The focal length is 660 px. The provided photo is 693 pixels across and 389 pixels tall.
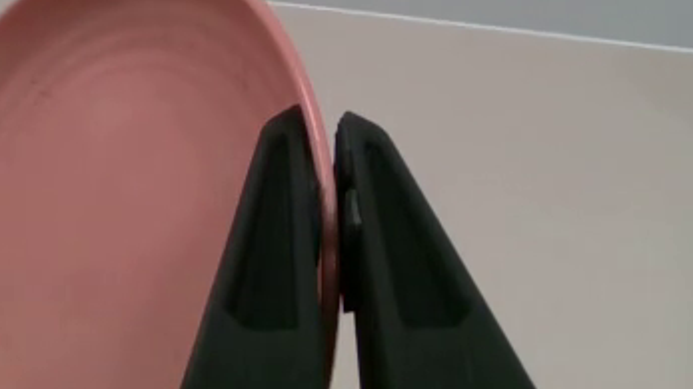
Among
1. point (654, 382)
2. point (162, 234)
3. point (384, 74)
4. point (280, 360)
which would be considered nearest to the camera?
point (280, 360)

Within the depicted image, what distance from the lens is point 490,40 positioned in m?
0.74

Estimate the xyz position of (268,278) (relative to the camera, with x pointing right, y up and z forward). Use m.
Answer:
(-0.010, -0.011, 0.085)

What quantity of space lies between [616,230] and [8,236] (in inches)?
17.66

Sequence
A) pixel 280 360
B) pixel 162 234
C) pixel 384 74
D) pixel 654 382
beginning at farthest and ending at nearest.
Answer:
pixel 384 74
pixel 654 382
pixel 162 234
pixel 280 360

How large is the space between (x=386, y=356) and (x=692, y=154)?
0.59 m

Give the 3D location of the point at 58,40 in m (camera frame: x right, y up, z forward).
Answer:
(-0.078, 0.042, 0.168)

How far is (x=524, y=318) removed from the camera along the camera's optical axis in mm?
446

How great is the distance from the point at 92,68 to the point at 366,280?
11.5 centimetres

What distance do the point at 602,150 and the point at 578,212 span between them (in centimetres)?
9.2

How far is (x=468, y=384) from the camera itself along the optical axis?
0.243 ft

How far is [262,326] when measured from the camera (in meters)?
0.08

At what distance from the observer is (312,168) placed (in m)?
0.11

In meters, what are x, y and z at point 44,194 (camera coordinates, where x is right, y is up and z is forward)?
(-0.083, 0.000, 0.172)

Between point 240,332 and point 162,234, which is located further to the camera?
point 162,234

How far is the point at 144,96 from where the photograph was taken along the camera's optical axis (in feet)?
0.52

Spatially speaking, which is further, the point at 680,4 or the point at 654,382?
the point at 680,4

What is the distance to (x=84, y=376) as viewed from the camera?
0.16 metres

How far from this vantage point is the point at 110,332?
0.514 ft

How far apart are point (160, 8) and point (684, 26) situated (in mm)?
729

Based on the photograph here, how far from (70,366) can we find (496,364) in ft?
0.40

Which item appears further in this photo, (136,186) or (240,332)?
(136,186)

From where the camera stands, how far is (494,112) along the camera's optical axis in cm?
63.2
